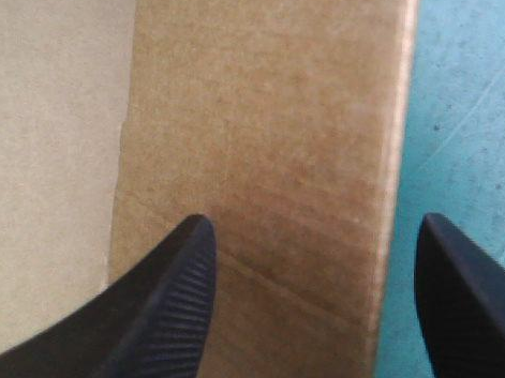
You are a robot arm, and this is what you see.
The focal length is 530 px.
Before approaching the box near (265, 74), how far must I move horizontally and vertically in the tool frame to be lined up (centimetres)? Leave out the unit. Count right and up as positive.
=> [-1.1, 3.9]
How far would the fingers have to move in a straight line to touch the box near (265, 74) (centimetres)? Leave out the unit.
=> 4.3
